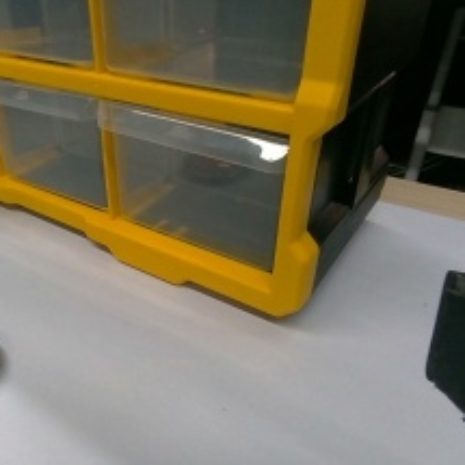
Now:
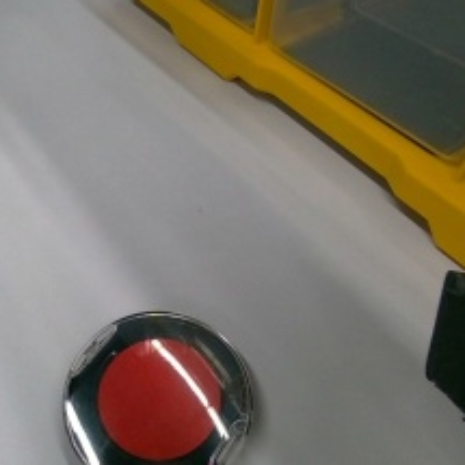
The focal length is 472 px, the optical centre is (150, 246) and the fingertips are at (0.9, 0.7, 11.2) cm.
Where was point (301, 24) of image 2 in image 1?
[29, 161]
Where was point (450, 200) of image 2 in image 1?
[111, 230]
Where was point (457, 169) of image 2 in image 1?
[109, 213]
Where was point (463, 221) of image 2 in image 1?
[123, 240]
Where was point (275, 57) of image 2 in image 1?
[13, 182]
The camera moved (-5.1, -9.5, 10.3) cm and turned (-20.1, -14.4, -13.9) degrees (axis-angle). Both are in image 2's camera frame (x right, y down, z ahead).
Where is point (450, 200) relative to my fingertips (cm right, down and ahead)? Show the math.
In image 1: (111, 230)
Lens distortion: small
Corrected for the turn = (111, 230) rotated by (20.1, 14.4, 13.9) degrees = (259, 60)
Shift in x = 259 - 450 = -191 px
Pixels from centre = 259 - 150 = 109 px
Depth = (focal length · move right - pixels from centre · move ahead) / shift = (472 · (-5.1) - 109 · 10.3) / (-191) = (-2407.2 - 1122.7) / (-191) = -3529.9 / (-191) = 18.5 cm
Right of the camera = (x - centre x) · depth / focal length = (450 - 150) · 18.5 / 472 = 11.8 cm
Down from the camera = (y - centre y) · depth / focal length = (200 - 246) · 18.5 / 472 = -1.8 cm
From the fingertips = (right, down, depth) - fingertips = (11.8, -1.8, 18.5) - (0.9, 0.7, 11.2) = (10.9, -2.5, 7.3) cm
Between the fingers? no
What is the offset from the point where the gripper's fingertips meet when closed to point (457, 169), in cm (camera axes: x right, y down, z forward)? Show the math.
In image 1: (109, 213)
Lens distortion: small
Corrected for the turn = (109, 213) rotated by (20.1, 14.4, 13.9) degrees = (262, 39)
Shift in x = 262 - 457 = -195 px
Pixels from centre = 262 - 150 = 112 px
Depth = (focal length · move right - pixels from centre · move ahead) / shift = (472 · (-5.1) - 112 · 10.3) / (-195) = (-2407.2 - 1153.6) / (-195) = -3560.8 / (-195) = 18.3 cm
Right of the camera = (x - centre x) · depth / focal length = (457 - 150) · 18.3 / 472 = 11.9 cm
Down from the camera = (y - centre y) · depth / focal length = (169 - 246) · 18.3 / 472 = -3.0 cm
From the fingertips = (right, down, depth) - fingertips = (11.9, -3.0, 18.3) - (0.9, 0.7, 11.2) = (11.0, -3.7, 7.1) cm
Between the fingers? no
